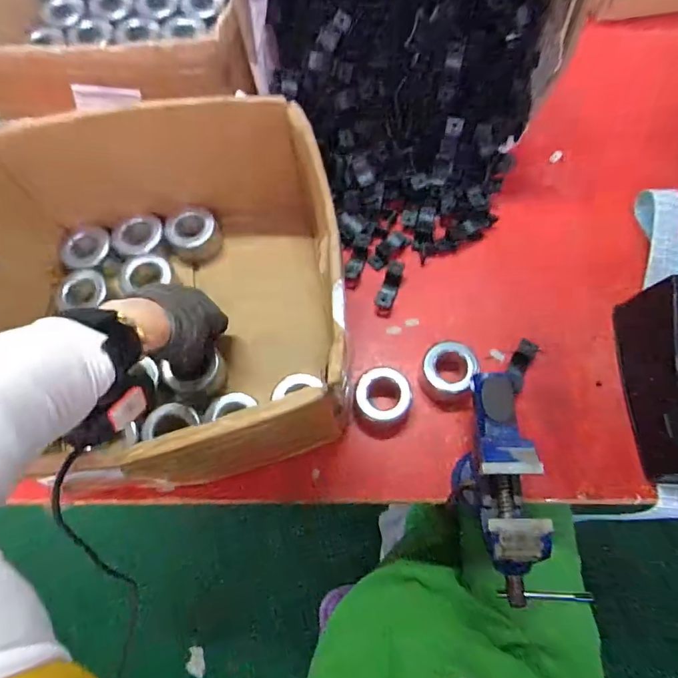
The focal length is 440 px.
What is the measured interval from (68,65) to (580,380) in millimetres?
671

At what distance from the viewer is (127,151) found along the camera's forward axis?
51.8cm

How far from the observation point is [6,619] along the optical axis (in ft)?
0.585

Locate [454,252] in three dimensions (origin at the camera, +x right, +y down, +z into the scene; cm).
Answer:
(14.9, -11.1, 56.6)

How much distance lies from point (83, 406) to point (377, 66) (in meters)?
0.487

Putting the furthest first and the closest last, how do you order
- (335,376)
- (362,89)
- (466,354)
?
(362,89) → (466,354) → (335,376)

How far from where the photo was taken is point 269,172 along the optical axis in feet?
1.810

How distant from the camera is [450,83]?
0.528 metres

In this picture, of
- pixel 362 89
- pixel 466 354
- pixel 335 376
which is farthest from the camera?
pixel 362 89

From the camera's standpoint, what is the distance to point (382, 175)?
55.4cm

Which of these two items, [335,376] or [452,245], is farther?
[452,245]

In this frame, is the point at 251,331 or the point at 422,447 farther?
the point at 251,331

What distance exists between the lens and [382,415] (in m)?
0.465

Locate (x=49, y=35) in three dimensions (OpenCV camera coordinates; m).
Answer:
(-0.393, -0.414, 0.626)

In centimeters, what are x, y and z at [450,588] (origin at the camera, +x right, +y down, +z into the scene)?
(14.5, 32.5, 55.6)

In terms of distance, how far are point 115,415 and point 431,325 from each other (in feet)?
1.155

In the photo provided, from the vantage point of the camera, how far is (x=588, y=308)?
0.554m

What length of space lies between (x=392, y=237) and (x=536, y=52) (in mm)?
263

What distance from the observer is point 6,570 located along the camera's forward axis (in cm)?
19.6

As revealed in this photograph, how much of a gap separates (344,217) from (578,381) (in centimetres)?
35.3

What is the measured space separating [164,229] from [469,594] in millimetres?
601

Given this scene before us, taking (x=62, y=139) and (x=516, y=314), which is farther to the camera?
(x=516, y=314)

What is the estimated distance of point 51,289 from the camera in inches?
21.10
